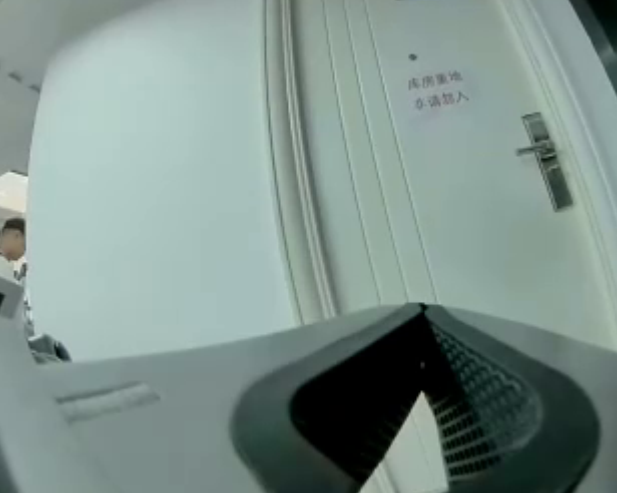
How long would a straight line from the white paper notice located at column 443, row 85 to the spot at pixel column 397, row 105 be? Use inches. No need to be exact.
Approximately 7 in.
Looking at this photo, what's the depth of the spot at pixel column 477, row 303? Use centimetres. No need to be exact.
Approximately 82 cm.
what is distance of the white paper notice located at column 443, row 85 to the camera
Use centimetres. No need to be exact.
Approximately 83 cm.
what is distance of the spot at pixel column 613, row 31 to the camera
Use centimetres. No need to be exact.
Approximately 49 cm.
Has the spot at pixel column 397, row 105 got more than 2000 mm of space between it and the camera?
No.
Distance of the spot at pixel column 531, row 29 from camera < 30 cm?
No.
